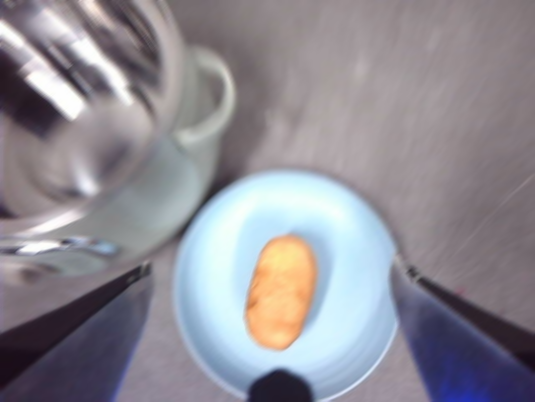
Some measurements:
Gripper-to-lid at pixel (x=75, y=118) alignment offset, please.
210 mm to the left and 7 mm up to line up with the lid at pixel (x=75, y=118).

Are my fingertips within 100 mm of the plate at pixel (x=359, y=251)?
No

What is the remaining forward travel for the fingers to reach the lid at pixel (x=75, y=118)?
Approx. 292 mm.

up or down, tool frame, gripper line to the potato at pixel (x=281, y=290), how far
Move 102 mm down.

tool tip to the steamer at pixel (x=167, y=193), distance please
About 189 mm straight-line.

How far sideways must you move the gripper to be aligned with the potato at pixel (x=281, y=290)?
Maybe 6 mm to the right.

